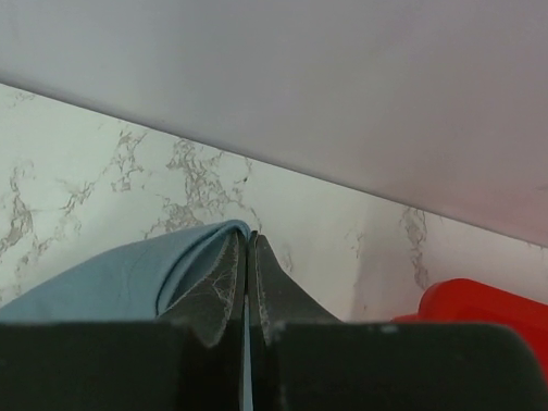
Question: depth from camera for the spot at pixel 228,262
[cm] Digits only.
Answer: 11.4

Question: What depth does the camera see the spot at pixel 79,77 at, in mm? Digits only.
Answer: 246

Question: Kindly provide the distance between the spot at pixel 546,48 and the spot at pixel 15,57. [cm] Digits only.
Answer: 26.9

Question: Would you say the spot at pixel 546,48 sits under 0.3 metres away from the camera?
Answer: Yes

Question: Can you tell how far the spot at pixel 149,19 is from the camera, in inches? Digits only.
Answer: 7.3

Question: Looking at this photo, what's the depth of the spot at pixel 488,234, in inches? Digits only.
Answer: 12.8

